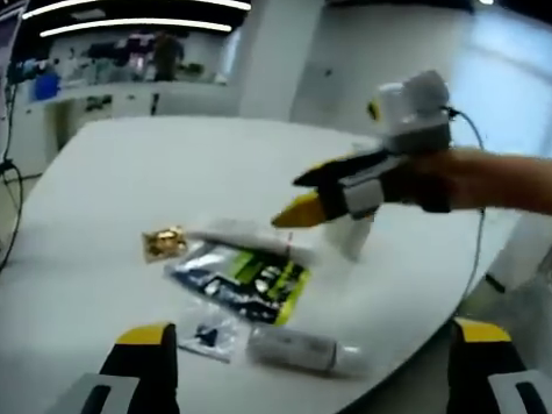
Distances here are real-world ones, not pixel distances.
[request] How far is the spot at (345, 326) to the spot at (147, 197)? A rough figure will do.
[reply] Estimated: 0.4 metres.
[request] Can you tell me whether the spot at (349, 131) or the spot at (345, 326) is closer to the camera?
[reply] That would be the spot at (345, 326).
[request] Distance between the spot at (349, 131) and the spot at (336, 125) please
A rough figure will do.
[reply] That's roughly 0.2 metres.
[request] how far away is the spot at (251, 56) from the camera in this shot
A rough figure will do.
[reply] That's 2.4 metres.
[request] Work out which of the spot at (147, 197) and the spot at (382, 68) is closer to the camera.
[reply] That's the spot at (147, 197).
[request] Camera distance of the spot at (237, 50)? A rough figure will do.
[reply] It's roughly 2.7 metres from the lens.
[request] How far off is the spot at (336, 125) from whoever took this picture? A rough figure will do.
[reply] It's 3.0 metres away.
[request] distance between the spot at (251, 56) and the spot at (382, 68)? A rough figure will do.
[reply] Looks like 1.5 metres.
